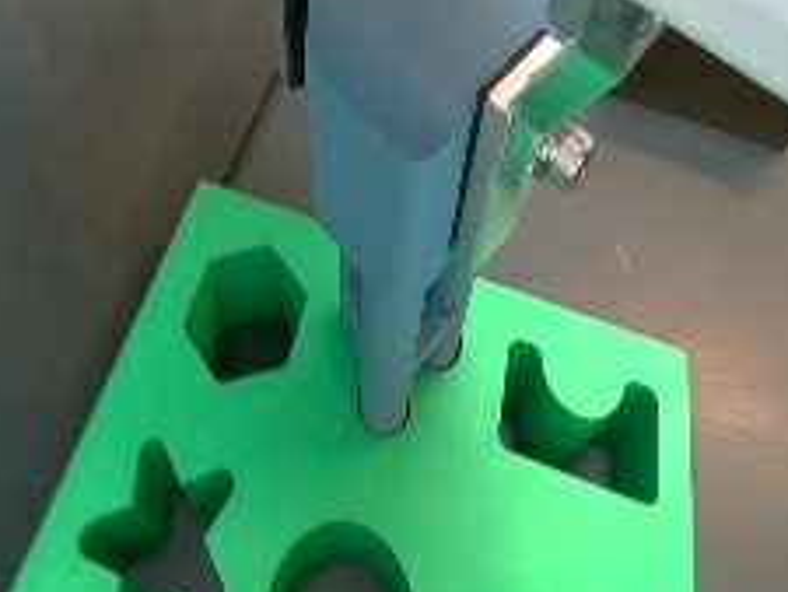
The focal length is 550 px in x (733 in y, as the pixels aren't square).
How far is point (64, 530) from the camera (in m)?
0.200
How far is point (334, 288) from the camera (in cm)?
24.6
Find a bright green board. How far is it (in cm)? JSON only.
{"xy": [569, 583], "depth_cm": 19.4}
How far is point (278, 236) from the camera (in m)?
0.258
